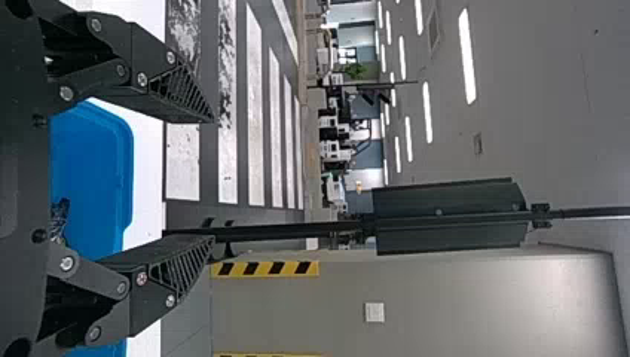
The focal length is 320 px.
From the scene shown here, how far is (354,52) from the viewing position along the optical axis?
7.043 m

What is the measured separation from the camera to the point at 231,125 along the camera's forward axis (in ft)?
9.534

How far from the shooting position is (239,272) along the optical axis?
7.605 feet

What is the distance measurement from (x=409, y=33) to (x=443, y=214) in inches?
245.88

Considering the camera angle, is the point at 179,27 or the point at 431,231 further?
the point at 179,27

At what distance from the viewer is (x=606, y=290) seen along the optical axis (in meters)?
2.021

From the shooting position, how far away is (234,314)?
227.9 cm

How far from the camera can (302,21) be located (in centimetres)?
650.2

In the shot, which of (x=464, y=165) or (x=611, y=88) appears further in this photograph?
(x=464, y=165)

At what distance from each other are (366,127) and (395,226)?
18.619ft

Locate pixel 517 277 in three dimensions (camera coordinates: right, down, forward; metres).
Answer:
(1.291, 0.652, 2.083)

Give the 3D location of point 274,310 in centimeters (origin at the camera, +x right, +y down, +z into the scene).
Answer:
(-31.7, 93.0, 225.2)

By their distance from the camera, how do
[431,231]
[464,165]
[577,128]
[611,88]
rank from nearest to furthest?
1. [431,231]
2. [611,88]
3. [577,128]
4. [464,165]

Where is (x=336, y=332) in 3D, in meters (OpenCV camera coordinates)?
(0.116, 1.054, 2.182)

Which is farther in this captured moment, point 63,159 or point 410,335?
point 410,335

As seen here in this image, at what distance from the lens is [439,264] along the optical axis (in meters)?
2.152

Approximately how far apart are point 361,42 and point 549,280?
6.185 metres

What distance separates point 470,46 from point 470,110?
2.654 feet

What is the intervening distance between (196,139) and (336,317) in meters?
1.565

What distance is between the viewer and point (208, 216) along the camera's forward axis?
2.376m

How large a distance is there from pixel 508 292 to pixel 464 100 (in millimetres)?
2917

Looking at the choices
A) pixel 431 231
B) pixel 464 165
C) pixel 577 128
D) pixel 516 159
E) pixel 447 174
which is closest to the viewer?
pixel 431 231

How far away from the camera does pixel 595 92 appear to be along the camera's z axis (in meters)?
2.183
